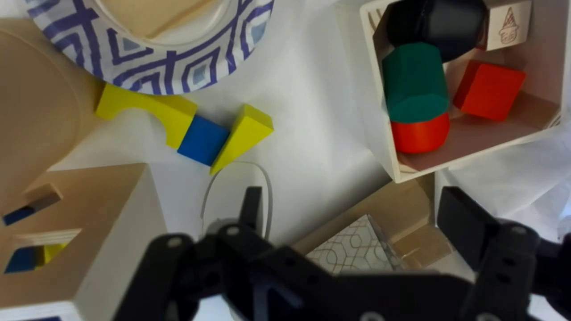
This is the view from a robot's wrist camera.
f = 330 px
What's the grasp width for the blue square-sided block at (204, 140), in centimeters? 2.9 cm
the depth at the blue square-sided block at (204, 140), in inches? 10.1 in
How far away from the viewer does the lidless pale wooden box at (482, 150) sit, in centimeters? 24.8 cm
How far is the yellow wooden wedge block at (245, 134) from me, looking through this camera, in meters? 0.249 m
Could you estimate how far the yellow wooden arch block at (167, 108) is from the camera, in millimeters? 230 mm
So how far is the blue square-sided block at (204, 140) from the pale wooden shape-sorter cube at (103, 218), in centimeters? 8.8 cm
